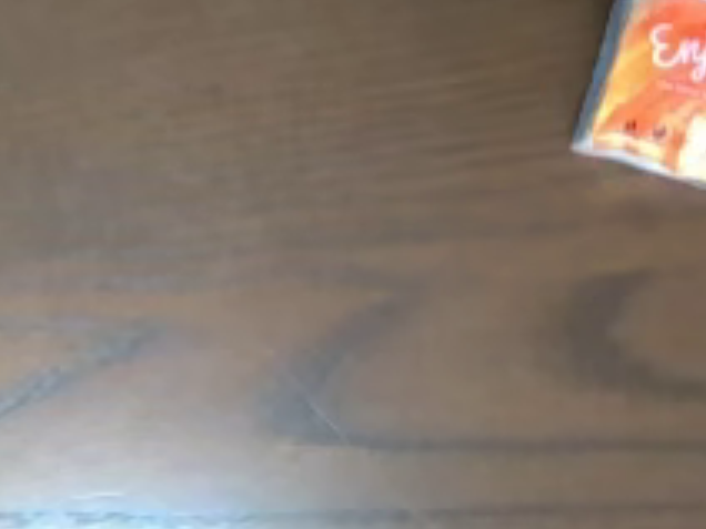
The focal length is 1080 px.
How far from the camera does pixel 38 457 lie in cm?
35.2

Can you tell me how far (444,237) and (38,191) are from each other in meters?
0.135

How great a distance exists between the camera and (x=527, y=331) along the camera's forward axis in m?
0.363

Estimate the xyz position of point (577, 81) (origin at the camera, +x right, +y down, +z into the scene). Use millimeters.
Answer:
(70, -59, 364)

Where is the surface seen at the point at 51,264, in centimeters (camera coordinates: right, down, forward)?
(-10.1, 0.0, 35.2)

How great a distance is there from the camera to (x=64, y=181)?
352mm

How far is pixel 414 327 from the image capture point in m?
0.361

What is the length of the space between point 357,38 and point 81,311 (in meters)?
0.128

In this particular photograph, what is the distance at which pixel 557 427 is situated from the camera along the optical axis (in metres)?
0.364

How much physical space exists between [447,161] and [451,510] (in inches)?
4.46

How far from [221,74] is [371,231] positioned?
71 millimetres

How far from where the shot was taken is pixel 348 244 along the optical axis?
35.9cm

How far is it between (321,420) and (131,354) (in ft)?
0.217

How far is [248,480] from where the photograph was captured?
357 mm

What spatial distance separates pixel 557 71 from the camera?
1.193 ft

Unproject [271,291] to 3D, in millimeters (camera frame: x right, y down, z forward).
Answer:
(-28, 9, 357)

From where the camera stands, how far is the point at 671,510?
367mm

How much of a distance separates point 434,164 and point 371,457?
0.097m
